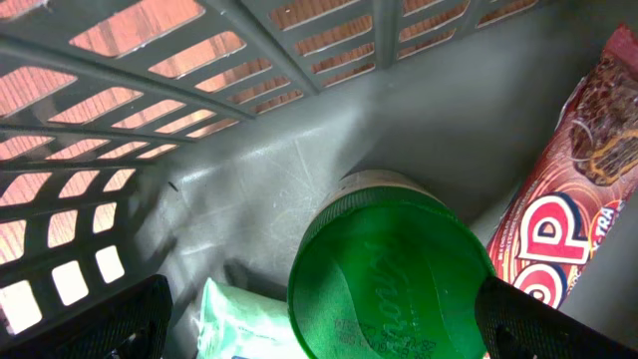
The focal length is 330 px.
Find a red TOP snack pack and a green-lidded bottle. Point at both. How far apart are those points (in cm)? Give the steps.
Red TOP snack pack: pixel (561, 214), depth ≈ 15.1 cm
Green-lidded bottle: pixel (393, 267), depth ≈ 9.9 cm
Gap across the image ≈ 9.2 cm
Depth gap = 15.1 − 9.9 = 5.2 cm
Total distance = √(gap across the image² + depth gap²) = √(9.2² + 5.2²) = 10.6 cm
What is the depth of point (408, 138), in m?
0.17
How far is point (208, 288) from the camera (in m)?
0.19
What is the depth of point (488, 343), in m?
0.09
